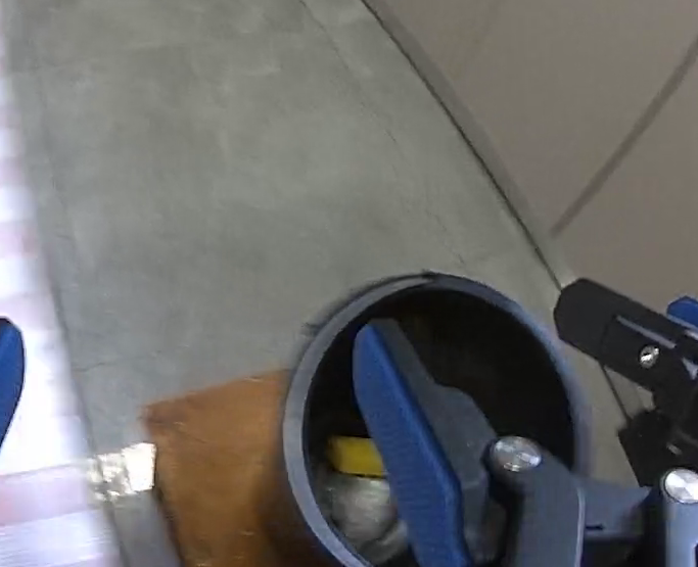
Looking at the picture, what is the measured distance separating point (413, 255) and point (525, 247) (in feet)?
1.014

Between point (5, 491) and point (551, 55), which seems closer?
point (5, 491)

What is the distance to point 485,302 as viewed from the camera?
518 millimetres

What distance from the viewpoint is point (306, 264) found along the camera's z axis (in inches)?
50.60

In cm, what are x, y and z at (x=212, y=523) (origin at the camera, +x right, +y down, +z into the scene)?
(-12.6, 25.0, 60.0)

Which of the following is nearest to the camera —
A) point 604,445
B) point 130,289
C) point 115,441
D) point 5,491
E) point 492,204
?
point 5,491

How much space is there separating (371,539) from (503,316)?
0.248 meters

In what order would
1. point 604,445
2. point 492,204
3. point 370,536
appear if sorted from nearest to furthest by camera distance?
1. point 370,536
2. point 604,445
3. point 492,204

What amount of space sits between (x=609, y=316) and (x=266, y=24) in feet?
5.359

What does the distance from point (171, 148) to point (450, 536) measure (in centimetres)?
134.8

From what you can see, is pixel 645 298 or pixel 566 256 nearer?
pixel 645 298

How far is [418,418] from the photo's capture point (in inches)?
3.90

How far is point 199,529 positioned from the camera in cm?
59.4

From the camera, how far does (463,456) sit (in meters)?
0.091

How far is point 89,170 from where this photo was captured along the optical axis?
1.234 m

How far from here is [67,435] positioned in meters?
0.184

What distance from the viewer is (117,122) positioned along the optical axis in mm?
1312

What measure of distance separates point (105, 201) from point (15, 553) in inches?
45.42

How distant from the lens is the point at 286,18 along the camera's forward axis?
1642 millimetres

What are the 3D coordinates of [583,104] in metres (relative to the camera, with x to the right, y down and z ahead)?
(0.488, -0.330, 1.167)

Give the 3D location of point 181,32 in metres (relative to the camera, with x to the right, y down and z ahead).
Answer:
(-0.428, -0.663, 1.507)

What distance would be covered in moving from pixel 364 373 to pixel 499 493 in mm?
43
